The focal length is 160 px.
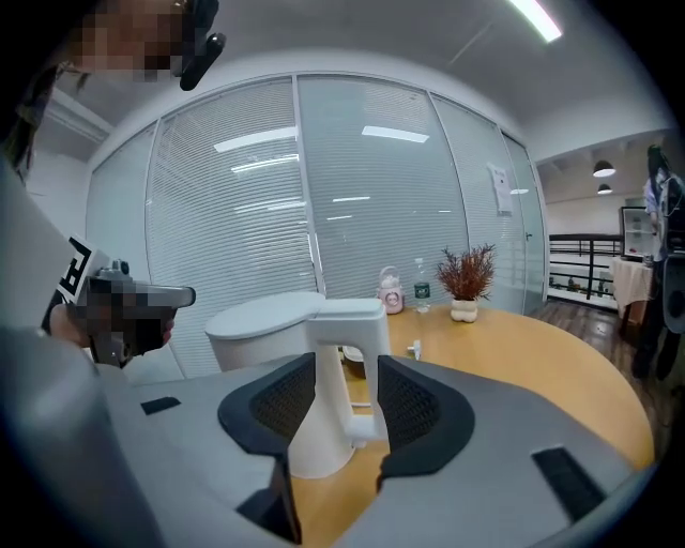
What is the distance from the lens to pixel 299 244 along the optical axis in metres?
0.81

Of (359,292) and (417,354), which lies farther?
(359,292)

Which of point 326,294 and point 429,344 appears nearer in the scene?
point 429,344

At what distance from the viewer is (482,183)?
1001 millimetres

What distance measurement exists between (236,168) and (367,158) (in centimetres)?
74.9

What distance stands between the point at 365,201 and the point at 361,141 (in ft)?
1.30

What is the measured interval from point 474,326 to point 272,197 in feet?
3.40

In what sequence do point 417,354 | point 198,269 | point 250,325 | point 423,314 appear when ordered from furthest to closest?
point 198,269, point 423,314, point 417,354, point 250,325

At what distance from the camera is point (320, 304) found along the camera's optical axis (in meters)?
0.14

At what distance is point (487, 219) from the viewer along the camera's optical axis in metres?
1.04

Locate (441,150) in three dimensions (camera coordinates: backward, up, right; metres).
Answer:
(-0.906, 0.916, 0.719)

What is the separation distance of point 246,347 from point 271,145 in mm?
1044

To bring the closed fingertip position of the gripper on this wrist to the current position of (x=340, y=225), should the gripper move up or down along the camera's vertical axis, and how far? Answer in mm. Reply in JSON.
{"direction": "up", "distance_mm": 318}

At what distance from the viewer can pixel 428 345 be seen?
409 mm

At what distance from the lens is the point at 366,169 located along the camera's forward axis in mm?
832

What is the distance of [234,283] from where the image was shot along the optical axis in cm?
76.3

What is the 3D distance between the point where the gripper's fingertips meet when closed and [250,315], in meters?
0.09

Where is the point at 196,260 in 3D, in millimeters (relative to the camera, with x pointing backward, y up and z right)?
(-707, 79, -807)

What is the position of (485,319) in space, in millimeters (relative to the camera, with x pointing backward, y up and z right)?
(-454, -157, 501)

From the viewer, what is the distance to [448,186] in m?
0.94

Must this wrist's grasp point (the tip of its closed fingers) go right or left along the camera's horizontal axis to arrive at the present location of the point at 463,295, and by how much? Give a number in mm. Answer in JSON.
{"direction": "right", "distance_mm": 412}

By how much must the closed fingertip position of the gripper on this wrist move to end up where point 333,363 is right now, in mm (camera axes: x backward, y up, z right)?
(-40, -33, -3)

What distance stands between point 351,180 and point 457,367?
931 mm

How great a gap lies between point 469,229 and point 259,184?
4.603 ft

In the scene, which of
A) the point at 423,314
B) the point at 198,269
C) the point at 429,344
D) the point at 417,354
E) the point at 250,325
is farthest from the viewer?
the point at 198,269

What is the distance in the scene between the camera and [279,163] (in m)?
0.74

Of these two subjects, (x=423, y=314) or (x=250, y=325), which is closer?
(x=250, y=325)
